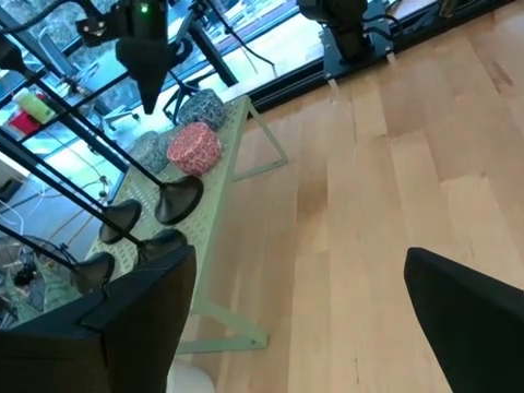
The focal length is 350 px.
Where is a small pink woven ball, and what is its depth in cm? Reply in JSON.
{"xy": [193, 154], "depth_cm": 41.0}
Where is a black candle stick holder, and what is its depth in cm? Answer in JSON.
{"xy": [181, 191], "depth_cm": 40.8}
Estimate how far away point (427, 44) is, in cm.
58.3
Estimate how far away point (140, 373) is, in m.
0.073
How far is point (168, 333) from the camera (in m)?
0.086
